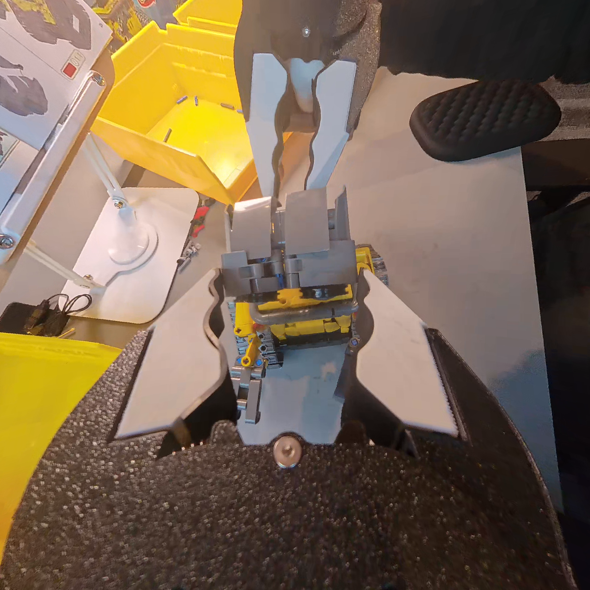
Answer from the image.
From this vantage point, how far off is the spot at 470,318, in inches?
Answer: 10.8 inches.
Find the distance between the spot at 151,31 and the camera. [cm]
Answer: 40.7 centimeters.
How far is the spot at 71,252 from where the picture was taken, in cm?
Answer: 39.0 centimeters.
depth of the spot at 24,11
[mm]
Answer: 215 millimeters.
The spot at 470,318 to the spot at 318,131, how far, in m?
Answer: 0.249 meters.
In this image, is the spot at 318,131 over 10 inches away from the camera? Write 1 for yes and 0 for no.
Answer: 0
